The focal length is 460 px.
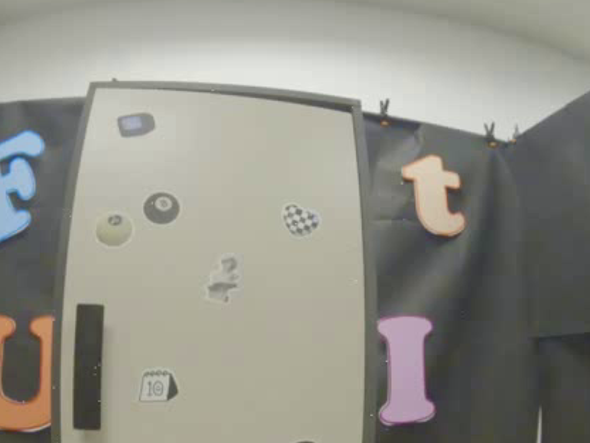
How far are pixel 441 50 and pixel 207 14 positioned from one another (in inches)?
42.51

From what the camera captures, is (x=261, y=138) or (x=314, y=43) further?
(x=314, y=43)

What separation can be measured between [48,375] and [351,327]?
0.709 meters

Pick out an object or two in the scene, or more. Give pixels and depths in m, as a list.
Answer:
- closed shoe cabinet door (221, 361): 0.479 m

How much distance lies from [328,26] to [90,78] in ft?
3.538

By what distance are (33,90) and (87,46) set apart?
35.0 centimetres

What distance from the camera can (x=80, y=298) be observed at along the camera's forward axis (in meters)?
0.468

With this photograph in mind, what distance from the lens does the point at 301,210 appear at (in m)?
0.579

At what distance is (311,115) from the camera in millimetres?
649

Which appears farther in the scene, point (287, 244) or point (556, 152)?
point (556, 152)

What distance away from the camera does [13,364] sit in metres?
0.842

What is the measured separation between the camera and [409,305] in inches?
45.00

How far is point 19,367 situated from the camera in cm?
84.2

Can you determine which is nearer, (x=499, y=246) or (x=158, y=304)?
(x=158, y=304)

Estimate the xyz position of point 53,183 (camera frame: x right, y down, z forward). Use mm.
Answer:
(-582, -140, 1047)

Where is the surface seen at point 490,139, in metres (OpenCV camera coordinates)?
(0.648, -0.353, 1.462)

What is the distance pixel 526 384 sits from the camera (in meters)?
1.113

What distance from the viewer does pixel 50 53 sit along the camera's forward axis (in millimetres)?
1828
